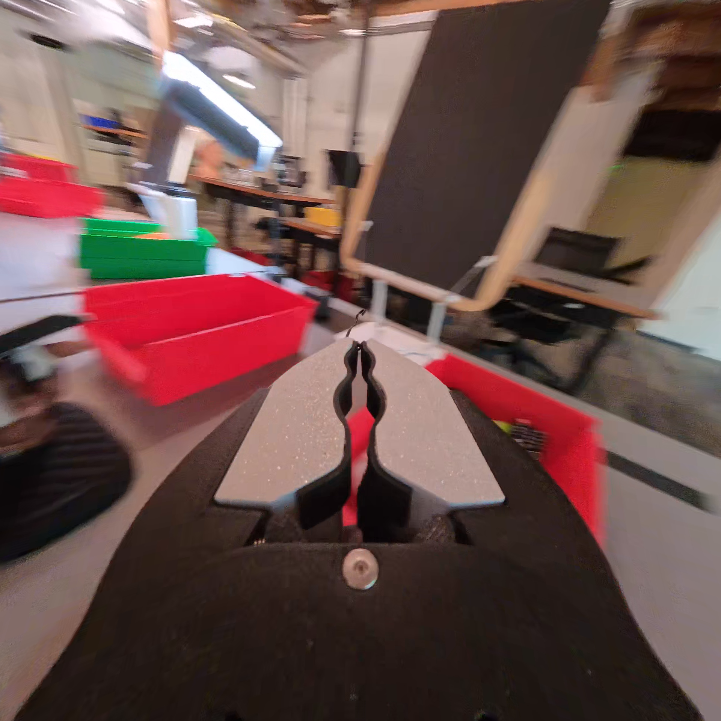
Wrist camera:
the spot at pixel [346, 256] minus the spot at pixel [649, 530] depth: 0.3m
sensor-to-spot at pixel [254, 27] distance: 4.1m
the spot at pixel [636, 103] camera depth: 4.8m
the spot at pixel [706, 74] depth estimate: 4.3m
